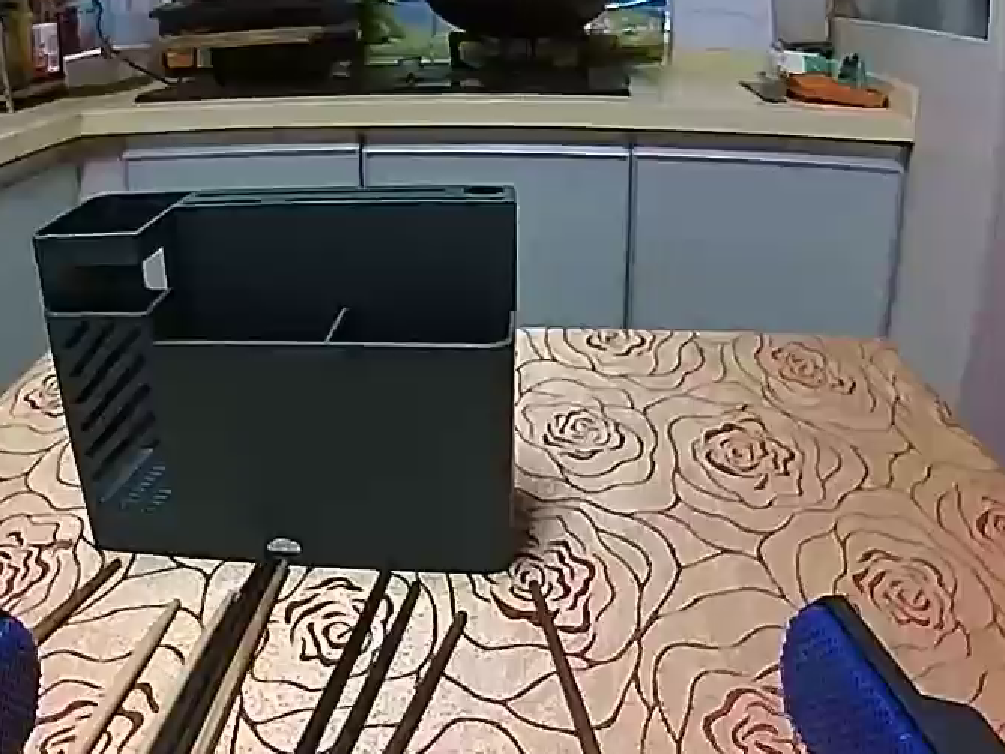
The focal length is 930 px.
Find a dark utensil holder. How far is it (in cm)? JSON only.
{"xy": [287, 373], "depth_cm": 38.7}
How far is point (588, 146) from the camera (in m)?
1.180
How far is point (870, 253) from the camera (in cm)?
115.4
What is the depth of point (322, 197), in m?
0.408
